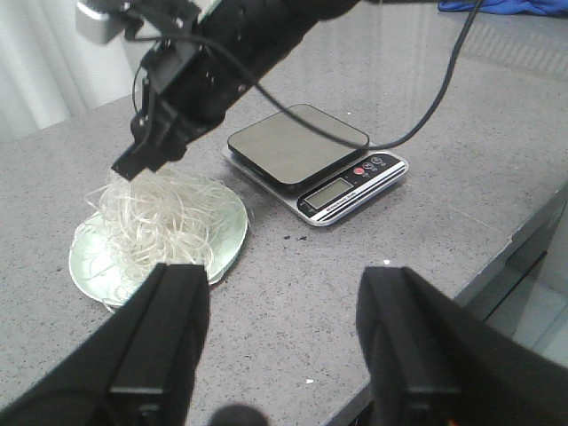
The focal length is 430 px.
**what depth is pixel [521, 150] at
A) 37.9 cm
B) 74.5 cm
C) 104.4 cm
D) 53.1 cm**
D

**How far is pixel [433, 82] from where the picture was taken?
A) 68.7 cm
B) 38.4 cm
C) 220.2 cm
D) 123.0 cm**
A

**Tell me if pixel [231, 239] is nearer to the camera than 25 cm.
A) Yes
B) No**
B

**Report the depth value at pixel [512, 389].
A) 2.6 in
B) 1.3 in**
A

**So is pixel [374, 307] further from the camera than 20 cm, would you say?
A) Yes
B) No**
B

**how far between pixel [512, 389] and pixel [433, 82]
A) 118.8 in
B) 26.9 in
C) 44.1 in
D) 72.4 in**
B

